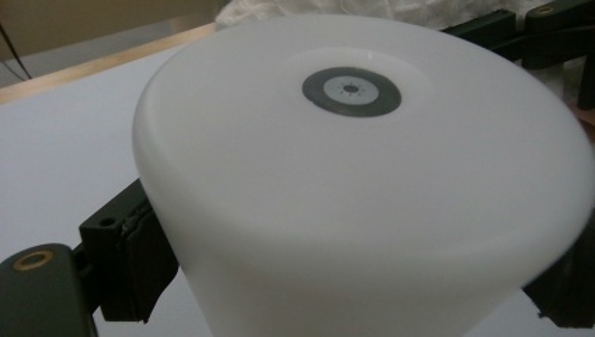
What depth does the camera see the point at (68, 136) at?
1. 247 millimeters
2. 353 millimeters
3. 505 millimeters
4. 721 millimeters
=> 1
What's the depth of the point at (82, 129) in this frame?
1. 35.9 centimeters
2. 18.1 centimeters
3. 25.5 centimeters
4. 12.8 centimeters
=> 3
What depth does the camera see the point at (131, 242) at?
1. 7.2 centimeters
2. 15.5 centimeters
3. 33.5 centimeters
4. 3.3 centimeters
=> 1
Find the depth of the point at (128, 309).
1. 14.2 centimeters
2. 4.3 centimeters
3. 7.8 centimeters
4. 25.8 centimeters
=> 3
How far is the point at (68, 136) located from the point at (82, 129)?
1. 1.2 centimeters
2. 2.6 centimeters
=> 1
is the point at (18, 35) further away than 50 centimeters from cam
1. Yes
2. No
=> 1
